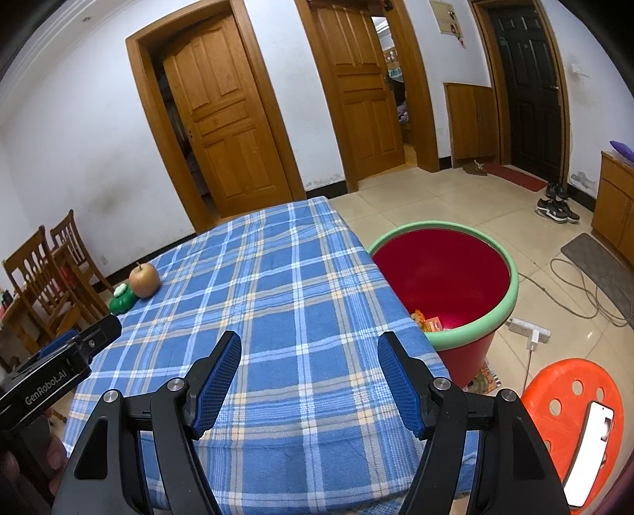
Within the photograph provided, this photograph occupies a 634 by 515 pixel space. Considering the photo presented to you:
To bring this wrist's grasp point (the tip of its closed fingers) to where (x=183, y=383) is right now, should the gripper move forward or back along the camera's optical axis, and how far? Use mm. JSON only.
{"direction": "back", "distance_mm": 58}

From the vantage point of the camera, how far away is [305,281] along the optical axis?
13.05 inches

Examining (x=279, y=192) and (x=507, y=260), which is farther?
(x=279, y=192)

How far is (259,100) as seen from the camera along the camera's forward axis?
1588mm

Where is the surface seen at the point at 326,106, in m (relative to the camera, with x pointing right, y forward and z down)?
(0.115, 1.553, -1.248)

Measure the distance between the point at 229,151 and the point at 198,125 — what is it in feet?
1.36

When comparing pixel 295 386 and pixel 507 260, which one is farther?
pixel 507 260

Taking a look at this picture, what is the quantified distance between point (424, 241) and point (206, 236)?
0.48m

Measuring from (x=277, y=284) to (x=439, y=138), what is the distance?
2.32 meters

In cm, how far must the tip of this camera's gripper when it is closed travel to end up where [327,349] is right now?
11.5

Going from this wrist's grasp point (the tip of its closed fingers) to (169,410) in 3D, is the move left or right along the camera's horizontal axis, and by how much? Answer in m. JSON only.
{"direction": "left", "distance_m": 0.046}

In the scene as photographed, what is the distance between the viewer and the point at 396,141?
220.6cm

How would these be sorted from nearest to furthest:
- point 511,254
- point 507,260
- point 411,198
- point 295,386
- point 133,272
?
point 295,386
point 507,260
point 133,272
point 511,254
point 411,198

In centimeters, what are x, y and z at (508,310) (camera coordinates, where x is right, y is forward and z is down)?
(22.0, 20.5, 4.4)

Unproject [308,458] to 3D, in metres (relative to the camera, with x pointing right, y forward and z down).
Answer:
(-0.002, 0.152, 0.148)

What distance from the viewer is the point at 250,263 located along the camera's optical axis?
40.6 cm

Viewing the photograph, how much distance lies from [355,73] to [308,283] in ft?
7.41

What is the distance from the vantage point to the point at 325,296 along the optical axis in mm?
297

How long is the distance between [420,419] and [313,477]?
0.14 meters

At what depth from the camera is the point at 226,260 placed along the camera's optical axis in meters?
0.44

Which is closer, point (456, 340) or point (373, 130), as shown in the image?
point (456, 340)

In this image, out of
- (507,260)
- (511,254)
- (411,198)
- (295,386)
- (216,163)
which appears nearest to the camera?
(295,386)

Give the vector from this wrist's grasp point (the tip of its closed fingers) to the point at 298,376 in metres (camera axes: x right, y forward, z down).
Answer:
(-0.014, 0.089, 0.064)

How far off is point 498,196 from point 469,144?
850mm

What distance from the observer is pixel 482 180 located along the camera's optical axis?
5.485 ft

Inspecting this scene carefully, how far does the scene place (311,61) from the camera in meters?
1.32

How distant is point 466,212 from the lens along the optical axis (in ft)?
4.40
